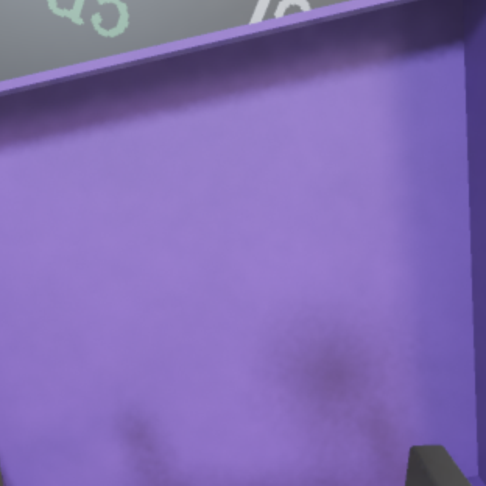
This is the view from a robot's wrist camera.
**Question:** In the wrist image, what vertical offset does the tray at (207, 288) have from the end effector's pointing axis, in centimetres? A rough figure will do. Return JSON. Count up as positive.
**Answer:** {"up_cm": 1}

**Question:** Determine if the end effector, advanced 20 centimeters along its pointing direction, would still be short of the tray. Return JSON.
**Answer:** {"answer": false}

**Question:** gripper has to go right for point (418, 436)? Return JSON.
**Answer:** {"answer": true}

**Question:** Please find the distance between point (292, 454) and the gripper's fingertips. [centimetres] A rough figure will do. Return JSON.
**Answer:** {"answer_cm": 15}

